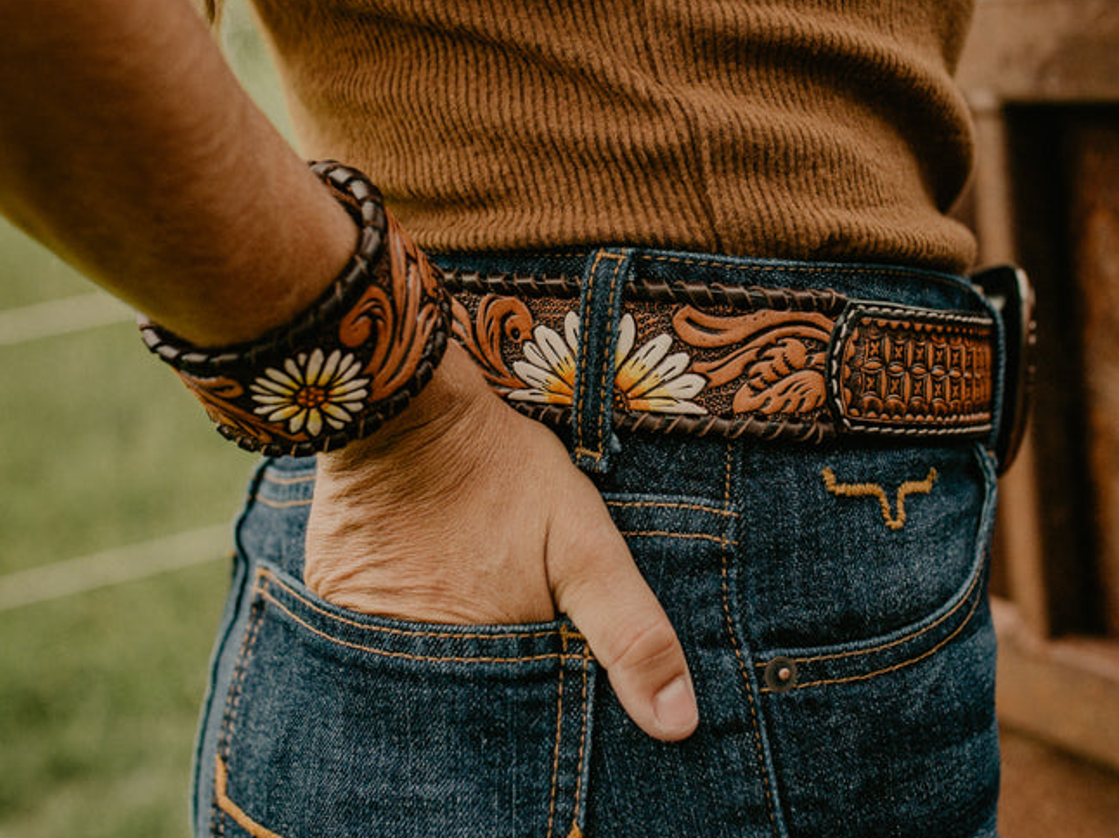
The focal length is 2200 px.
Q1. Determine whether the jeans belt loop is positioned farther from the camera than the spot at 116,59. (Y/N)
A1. Y

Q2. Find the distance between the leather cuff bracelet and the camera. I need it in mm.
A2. Approx. 538mm

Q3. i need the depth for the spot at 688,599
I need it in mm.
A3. Approx. 557mm

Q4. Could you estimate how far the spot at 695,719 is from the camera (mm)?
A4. Approx. 547mm

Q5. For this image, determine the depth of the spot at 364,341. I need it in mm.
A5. Approx. 538mm

